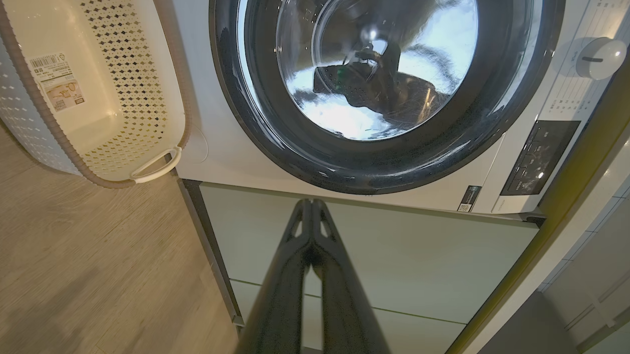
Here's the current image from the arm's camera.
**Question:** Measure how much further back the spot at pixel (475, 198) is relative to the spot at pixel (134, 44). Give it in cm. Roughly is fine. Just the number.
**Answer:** 7

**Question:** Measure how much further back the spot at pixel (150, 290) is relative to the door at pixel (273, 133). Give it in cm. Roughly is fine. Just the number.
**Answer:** 16

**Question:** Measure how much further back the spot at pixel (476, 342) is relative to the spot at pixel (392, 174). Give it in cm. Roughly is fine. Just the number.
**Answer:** 25

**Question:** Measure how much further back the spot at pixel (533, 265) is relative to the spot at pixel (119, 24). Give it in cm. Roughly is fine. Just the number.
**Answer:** 12

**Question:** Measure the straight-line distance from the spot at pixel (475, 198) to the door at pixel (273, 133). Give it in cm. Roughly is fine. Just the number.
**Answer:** 41

